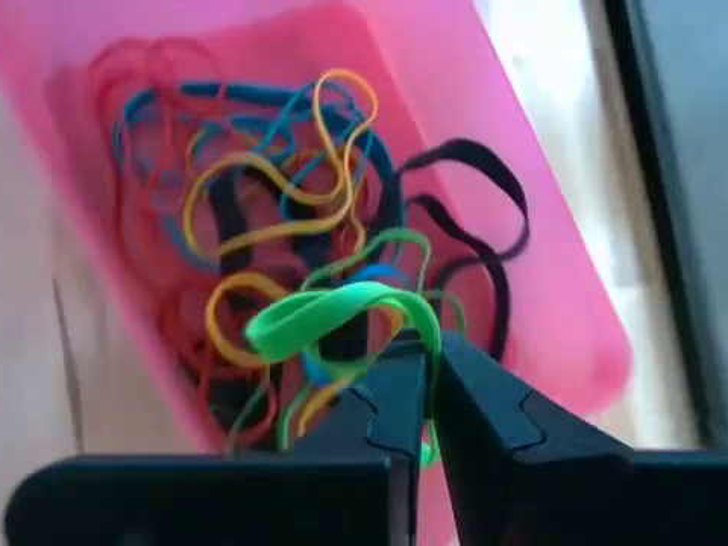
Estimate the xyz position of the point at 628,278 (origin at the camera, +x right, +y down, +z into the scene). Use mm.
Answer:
(183, 4, 332)

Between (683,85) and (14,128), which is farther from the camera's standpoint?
(683,85)

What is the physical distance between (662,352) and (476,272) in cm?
16.9

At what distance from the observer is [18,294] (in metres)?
0.201

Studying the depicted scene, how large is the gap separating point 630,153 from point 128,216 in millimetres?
329

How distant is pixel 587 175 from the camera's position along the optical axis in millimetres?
328

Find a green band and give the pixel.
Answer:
(316, 317)

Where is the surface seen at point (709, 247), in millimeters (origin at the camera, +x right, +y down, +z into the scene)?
(264, -19, 362)

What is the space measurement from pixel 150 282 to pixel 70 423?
2.49 inches

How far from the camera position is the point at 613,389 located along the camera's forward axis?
9.04 inches

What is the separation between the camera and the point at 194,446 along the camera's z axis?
21.8cm

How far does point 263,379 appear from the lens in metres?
0.206

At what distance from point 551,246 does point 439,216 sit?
0.203ft

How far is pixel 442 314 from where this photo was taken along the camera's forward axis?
26.0cm

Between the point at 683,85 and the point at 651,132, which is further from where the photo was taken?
the point at 683,85

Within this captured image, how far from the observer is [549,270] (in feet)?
0.817

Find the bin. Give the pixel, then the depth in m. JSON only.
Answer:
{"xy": [543, 296], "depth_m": 0.259}

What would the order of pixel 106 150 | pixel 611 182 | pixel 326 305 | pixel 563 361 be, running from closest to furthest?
1. pixel 326 305
2. pixel 106 150
3. pixel 563 361
4. pixel 611 182

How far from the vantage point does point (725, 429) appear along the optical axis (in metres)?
0.328
